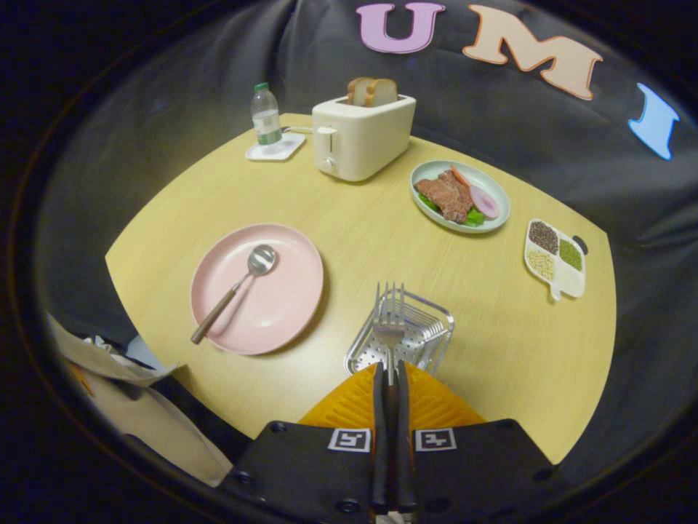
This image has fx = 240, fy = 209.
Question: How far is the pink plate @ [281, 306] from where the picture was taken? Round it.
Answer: roughly 0.31 metres

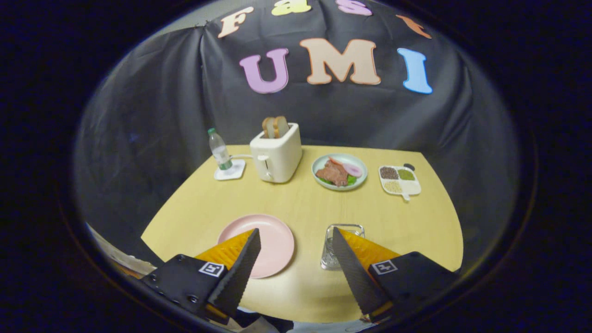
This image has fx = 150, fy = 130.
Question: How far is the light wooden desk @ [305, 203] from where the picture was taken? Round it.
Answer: roughly 0.46 metres

